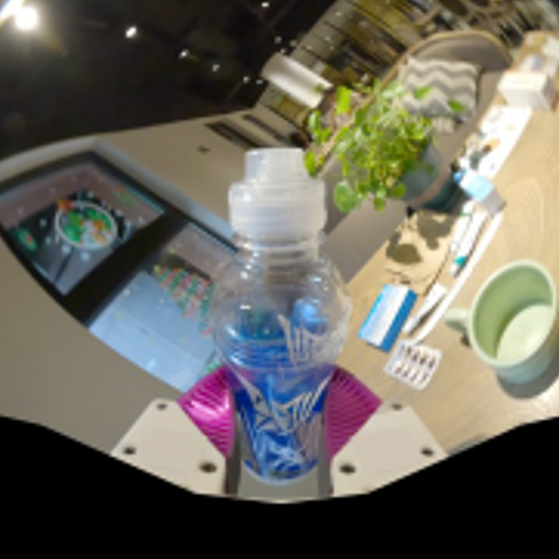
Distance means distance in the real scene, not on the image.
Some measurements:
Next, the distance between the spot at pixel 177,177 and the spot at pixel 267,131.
about 3.94 metres
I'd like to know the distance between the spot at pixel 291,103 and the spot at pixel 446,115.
about 5.38 metres
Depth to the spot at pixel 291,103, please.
about 5.16 metres
